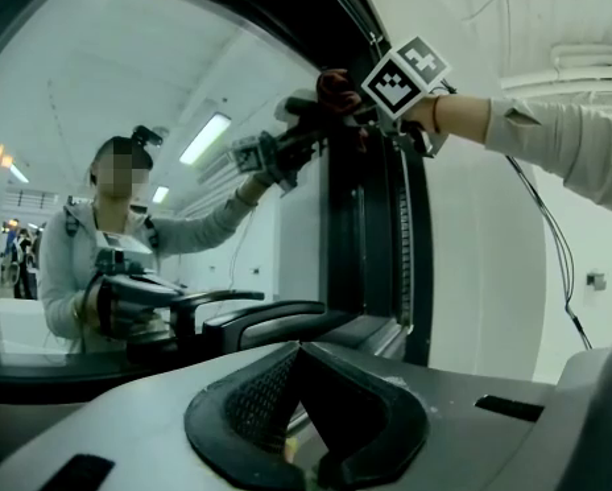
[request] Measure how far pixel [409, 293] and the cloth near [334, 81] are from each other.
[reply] 38.7 cm
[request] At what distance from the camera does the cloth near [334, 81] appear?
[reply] 25.6 cm
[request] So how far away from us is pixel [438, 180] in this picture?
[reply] 37.3 cm
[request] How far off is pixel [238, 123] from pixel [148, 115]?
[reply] 105.9 cm
